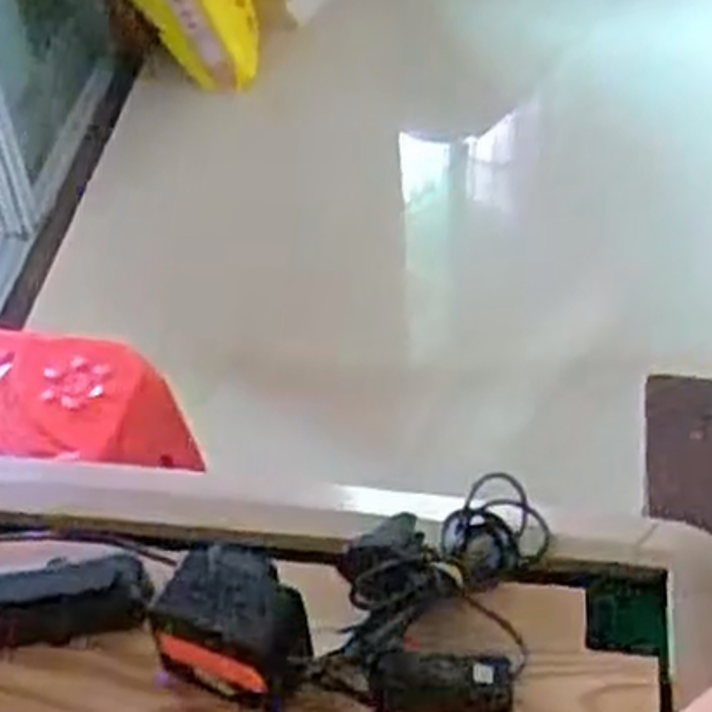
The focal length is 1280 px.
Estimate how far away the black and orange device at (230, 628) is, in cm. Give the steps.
Endpoints: (163, 585), (310, 659)
Actual size ≈ 9.4 cm
Size in the image = √((310 − 163)² + (659 − 585)²) = 165 px
Distance = focal length × actual size ÷ size in the image = 1280 × 9.4 ÷ 165 = 72.9 cm
